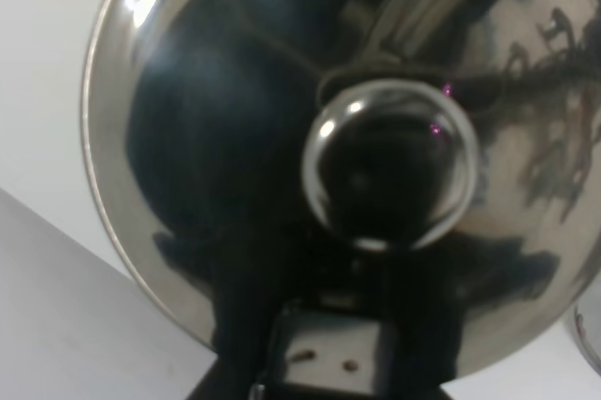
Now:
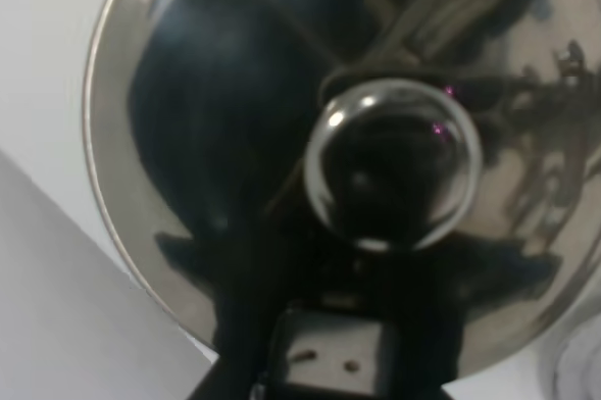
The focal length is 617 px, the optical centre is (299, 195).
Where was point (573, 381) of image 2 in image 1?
[598, 319]
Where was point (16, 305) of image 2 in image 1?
[42, 328]
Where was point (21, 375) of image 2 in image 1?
[58, 394]
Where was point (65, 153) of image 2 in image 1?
[59, 172]
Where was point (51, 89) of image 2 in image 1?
[31, 111]
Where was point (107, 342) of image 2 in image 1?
[137, 349]
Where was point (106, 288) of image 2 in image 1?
[127, 296]
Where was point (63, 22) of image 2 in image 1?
[27, 42]
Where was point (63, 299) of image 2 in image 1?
[87, 314]
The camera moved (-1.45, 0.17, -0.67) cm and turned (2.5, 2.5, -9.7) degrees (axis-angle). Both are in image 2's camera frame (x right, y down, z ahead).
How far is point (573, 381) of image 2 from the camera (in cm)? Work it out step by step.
In image 1: (598, 319)
Lens distortion: small
Corrected for the turn = (598, 319) rotated by (-2.5, -2.5, 9.7) degrees = (542, 391)
Shift in x = 542 - 573 = -31 px
Pixels from centre = 542 - 299 = 243 px
Depth = (focal length · move right - pixels from centre · move ahead) / shift = (617 · (-1.45) - 243 · (-0.67)) / (-31) = (-894.65 - (-162.81)) / (-31) = -731.84 / (-31) = 23.6 cm
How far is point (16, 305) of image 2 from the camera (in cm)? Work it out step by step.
In image 1: (42, 328)
Lens distortion: small
Corrected for the turn = (42, 328) rotated by (-2.5, -2.5, 9.7) degrees = (-14, 310)
Shift in x = -14 - 16 = -30 px
Pixels from centre = -14 - 299 = -313 px
Depth = (focal length · move right - pixels from centre · move ahead) / shift = (617 · (-1.45) - (-313) · (-0.67)) / (-30) = (-894.65 - 209.71) / (-30) = -1104.36 / (-30) = 36.8 cm
